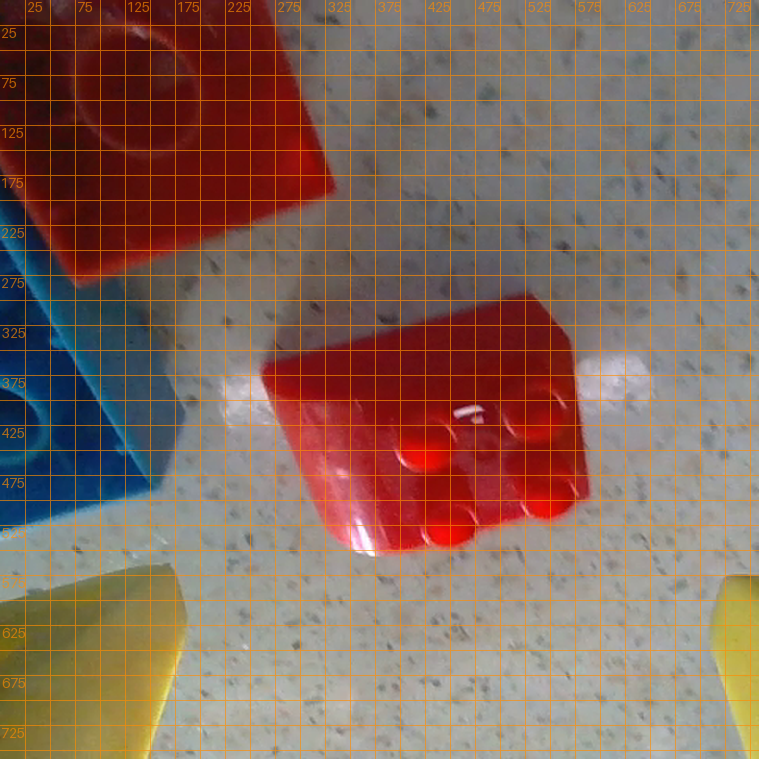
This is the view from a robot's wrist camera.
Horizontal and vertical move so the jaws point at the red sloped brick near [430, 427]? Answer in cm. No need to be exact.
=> 0 cm to the left / 3 cm up.
